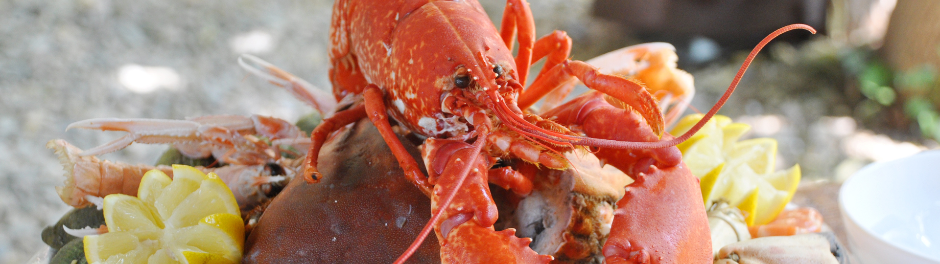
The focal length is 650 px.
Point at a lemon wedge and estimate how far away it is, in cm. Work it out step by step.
Position in the image: (737, 168)
Opposite edges: (679, 121), (785, 205)
Size in pixels = √((785 - 679)² + (205 - 121)²) = 135 px
Physical size ≈ 7.0 cm
Distance = focal length · physical size / size in pixels = 650 · 7.0 / 135 = 33.7 cm
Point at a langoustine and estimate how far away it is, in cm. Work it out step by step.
Position in the image: (191, 140)
Opposite edges: (59, 161), (304, 149)
Size in pixels = √((304 - 59)² + (161 - 149)²) = 245 px
Physical size ≈ 11.9 cm
Distance = focal length · physical size / size in pixels = 650 · 11.9 / 245 = 31.6 cm
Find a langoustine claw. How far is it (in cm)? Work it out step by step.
Position in the image: (205, 135)
Opposite edges: (68, 128), (308, 141)
Size in pixels = √((308 - 68)² + (141 - 128)²) = 240 px
Physical size ≈ 12.2 cm
Distance = focal length · physical size / size in pixels = 650 · 12.2 / 240 = 33.0 cm
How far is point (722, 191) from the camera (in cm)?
32.5
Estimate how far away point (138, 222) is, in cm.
26.6
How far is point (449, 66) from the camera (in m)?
0.248
